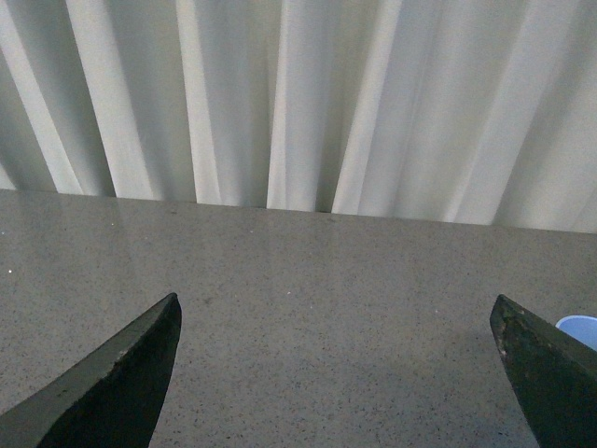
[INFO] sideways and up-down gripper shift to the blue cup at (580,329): Right by 242mm, down by 170mm
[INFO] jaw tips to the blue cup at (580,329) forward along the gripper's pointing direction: 161mm
